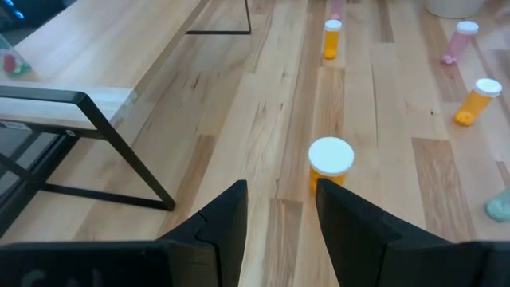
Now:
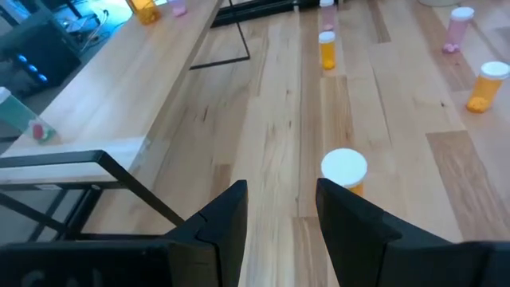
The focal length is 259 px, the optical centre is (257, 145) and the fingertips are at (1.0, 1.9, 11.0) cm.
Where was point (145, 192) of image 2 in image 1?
[125, 148]
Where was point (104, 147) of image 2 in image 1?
[86, 91]
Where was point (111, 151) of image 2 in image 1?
[94, 97]
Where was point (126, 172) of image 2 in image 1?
[107, 122]
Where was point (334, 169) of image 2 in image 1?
[322, 157]
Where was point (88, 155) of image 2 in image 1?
[68, 95]
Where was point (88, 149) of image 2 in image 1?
[68, 89]
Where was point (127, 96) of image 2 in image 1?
[116, 44]
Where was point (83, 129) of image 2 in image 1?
[62, 70]
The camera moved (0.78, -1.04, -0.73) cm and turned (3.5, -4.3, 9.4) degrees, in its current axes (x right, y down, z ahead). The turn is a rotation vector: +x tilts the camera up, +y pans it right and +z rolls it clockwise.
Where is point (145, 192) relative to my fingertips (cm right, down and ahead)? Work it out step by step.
In image 1: (125, 148)
Lens distortion: small
With the camera's turn undone = (125, 148) rotated by (-3.5, 4.3, -9.4) degrees = (151, 183)
Disparity in y = 183 − 192 = -9 px, too small to triangulate
Estimated depth ≈ 23.4 cm
Right of the camera = (x − centre x) × depth ÷ focal length = (145 − 257) × 23.4 ÷ 259 = -10.1 cm
Down from the camera = (y − centre y) × depth ÷ focal length = (192 − 145) × 23.4 ÷ 259 = 4.2 cm
From the fingertips = (right, down, depth) − fingertips = (-10.1, 4.2, 23.4) − (1.0, 1.9, 11.0) = (-11.1, 2.3, 12.4) cm
Between the fingers? no
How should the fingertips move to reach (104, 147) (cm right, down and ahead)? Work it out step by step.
In image 1: (86, 91)
Lens distortion: small, but the shift is too small to rely on once the turn is undone
Estimated depth ≈ 25.0 cm
Right of the camera = (x − centre x) × depth ÷ focal length = (104 − 257) × 25.0 ÷ 259 = -14.8 cm
Down from the camera = (y − centre y) × depth ÷ focal length = (147 − 145) × 25.0 ÷ 259 = 0.2 cm
From the fingertips = (right, down, depth) − fingertips = (-14.8, 0.2, 25.0) − (1.0, 1.9, 11.0) = (-15.8, -1.7, 14.0) cm
Between the fingers? no
